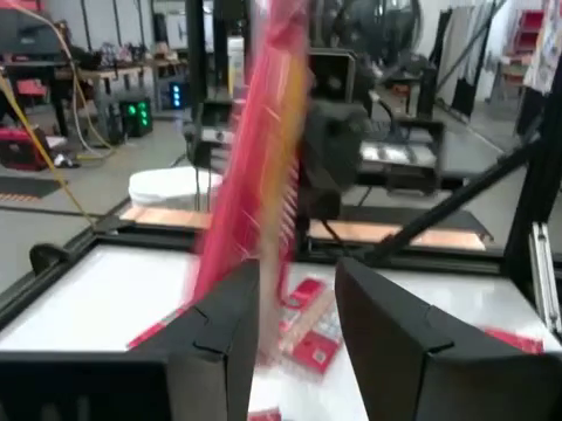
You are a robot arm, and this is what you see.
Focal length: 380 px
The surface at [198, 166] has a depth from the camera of 31 centimetres.
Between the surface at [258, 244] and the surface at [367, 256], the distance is 55 centimetres.
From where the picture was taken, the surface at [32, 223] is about 254 centimetres away.
